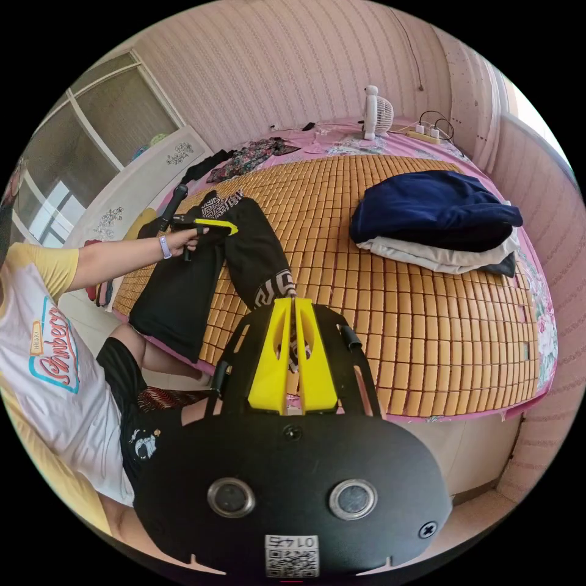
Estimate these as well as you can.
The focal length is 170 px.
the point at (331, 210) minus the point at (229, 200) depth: -17.6 cm.
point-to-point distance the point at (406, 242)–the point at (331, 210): 20.7 cm.
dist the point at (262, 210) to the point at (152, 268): 51.8 cm.
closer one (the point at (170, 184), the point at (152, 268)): The point at (152, 268).
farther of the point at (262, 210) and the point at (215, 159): The point at (215, 159).
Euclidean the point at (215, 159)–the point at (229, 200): 101.2 cm.
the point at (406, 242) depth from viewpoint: 25.3 cm.
